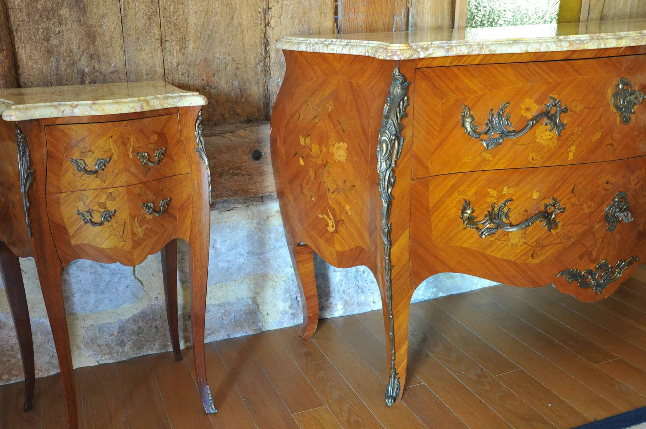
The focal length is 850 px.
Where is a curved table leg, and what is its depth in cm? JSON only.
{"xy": [199, 319], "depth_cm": 199.4}
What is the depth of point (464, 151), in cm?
185.5
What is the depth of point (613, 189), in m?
1.956
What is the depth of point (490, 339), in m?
2.333
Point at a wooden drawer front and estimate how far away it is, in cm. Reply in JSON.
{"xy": [114, 150], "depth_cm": 176.9}
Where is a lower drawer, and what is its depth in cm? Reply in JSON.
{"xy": [119, 220], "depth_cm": 180.0}
